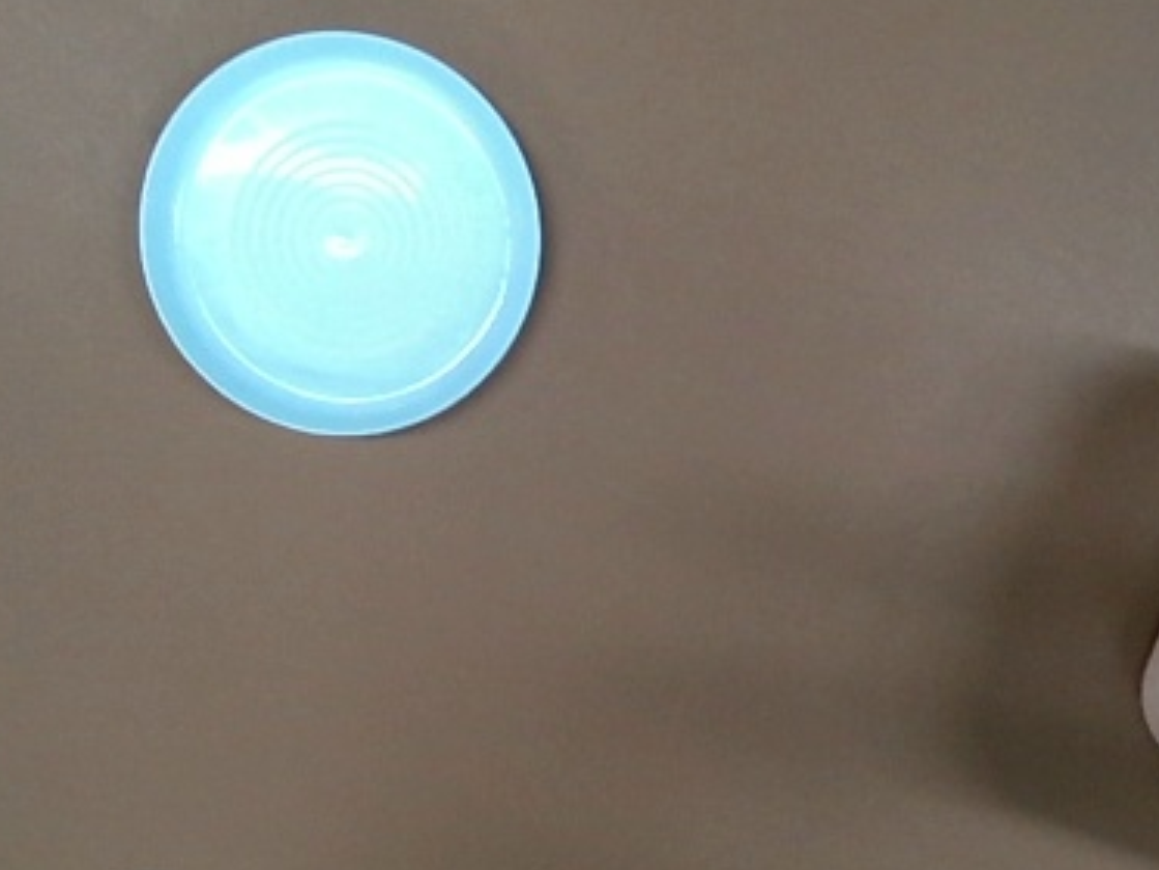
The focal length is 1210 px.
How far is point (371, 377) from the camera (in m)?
0.583
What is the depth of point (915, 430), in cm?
61.1
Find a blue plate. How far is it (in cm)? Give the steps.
Location: (340, 197)
Edges: (340, 32), (340, 433)
Size in pixels = 433 − 32 = 401 px
Actual size ≈ 18.5 cm
Depth = focal length × actual size / size in pixels = 1210 × 18.5 / 401 = 55.8 cm
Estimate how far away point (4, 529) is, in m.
0.588
